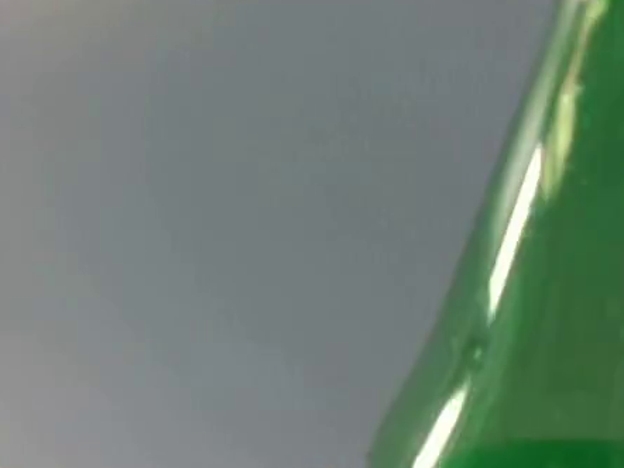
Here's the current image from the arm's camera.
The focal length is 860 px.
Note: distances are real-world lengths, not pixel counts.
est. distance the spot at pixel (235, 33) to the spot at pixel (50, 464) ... 10.3 inches
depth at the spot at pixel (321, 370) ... 12.9 inches
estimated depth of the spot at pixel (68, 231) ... 16.1 inches
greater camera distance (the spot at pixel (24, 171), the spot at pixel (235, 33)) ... the spot at pixel (24, 171)
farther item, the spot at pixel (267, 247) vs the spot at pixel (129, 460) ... the spot at pixel (129, 460)
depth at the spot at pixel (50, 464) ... 17.8 inches
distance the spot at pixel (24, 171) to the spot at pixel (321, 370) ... 7.4 inches
